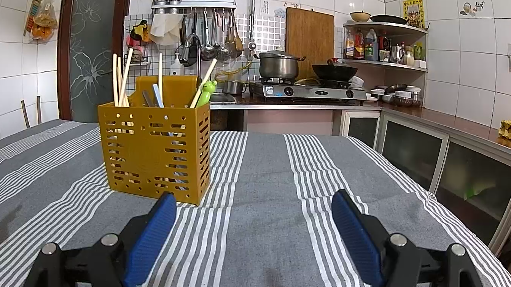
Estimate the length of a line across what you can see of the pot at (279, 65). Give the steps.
Physical span: about 16.6 cm
Edges: (279, 78), (280, 50)
Apparent span = sqrt((280 - 279)^2 + (78 - 50)^2) = 28 px
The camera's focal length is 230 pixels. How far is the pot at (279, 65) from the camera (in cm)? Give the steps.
Depth = focal length * physical span / apparent span = 230 * 16.6 / 28 = 136.4 cm
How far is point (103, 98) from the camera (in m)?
1.52
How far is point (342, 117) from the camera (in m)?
1.32
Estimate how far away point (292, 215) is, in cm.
27.0
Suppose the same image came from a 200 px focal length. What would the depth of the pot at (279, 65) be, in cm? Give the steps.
Depth = focal length * physical span / apparent span = 200 * 16.6 / 28 = 118.6 cm
